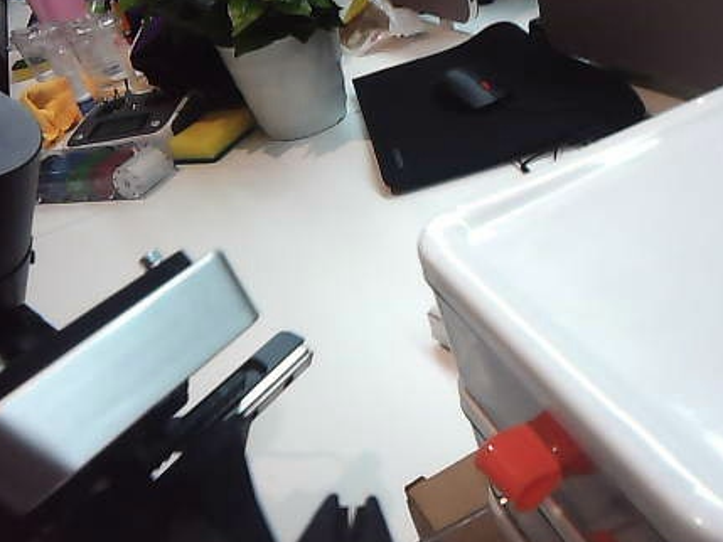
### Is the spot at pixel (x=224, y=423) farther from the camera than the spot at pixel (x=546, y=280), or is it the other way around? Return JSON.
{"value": "spot at pixel (x=224, y=423)"}

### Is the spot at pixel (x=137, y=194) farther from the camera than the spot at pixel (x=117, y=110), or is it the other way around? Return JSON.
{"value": "spot at pixel (x=117, y=110)"}

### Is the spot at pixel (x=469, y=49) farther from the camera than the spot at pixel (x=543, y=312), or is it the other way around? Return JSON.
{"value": "spot at pixel (x=469, y=49)"}

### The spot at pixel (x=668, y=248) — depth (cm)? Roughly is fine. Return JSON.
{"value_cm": 18}

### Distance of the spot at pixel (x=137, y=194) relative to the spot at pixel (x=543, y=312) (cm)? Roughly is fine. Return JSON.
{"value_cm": 87}

